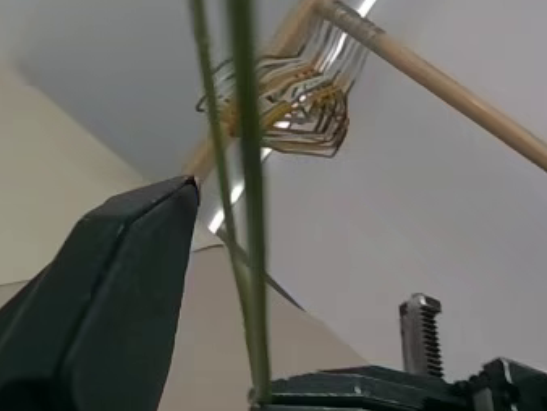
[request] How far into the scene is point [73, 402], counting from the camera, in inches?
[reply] 2.6
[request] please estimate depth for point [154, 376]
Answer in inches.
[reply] 3.4
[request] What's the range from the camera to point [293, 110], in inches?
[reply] 28.9
